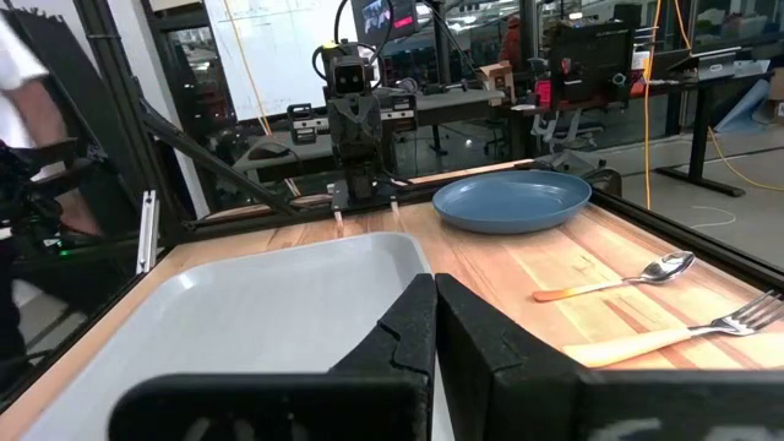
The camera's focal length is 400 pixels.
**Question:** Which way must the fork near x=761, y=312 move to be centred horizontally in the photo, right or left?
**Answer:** left

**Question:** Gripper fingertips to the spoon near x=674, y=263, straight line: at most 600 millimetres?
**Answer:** yes

